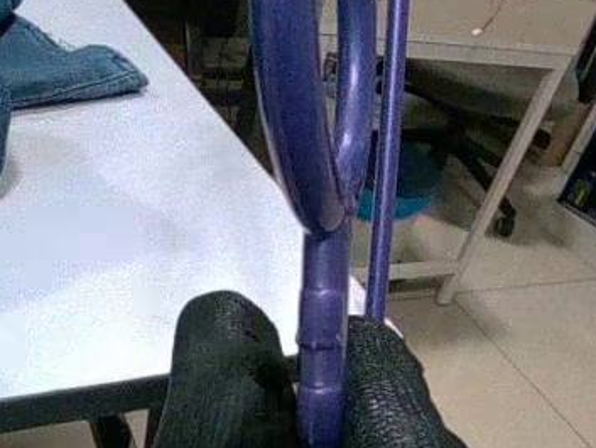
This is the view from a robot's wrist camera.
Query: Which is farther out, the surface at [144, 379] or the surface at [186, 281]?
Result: surface at [186, 281]
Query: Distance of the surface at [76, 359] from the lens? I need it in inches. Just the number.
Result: 9.1
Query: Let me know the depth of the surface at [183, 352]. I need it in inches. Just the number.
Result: 3.1
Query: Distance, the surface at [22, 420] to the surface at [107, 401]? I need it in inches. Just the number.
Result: 1.1
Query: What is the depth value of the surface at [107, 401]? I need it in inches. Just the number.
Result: 9.1
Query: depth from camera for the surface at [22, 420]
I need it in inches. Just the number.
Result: 8.7
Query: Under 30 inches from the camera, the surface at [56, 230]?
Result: yes
